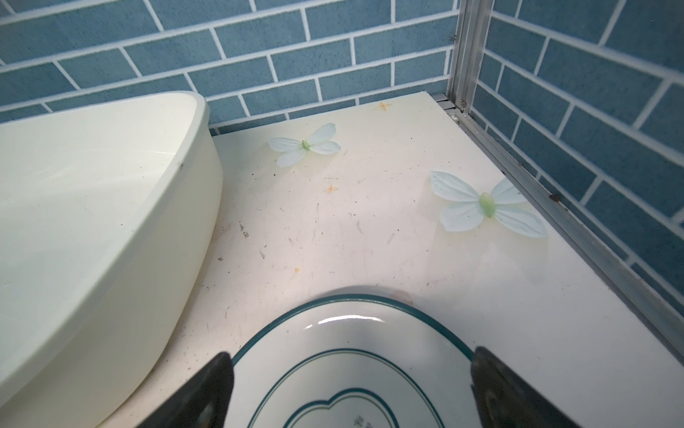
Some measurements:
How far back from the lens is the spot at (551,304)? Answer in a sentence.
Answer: Looking through the camera, the spot at (551,304) is about 0.169 metres away.
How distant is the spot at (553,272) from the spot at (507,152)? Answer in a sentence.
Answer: The straight-line distance between the spot at (507,152) and the spot at (553,272) is 0.233 metres.
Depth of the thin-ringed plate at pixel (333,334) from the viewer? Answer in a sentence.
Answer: The thin-ringed plate at pixel (333,334) appears at a camera distance of 0.167 metres.
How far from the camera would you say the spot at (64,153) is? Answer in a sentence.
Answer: The range from the camera to the spot at (64,153) is 0.315 metres.
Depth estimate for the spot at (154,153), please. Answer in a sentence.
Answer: From where the picture was taken, the spot at (154,153) is about 0.321 metres away.
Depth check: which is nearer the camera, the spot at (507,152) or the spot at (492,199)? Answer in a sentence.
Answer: The nearer to the camera, of the spot at (507,152) and the spot at (492,199), is the spot at (492,199).
